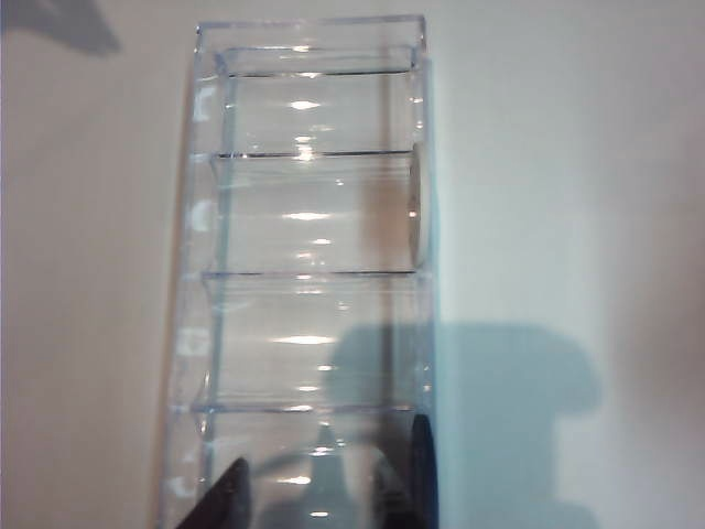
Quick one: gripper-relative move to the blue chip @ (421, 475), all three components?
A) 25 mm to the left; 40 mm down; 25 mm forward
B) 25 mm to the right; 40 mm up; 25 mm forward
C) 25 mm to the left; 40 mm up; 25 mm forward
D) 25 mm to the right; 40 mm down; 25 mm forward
D
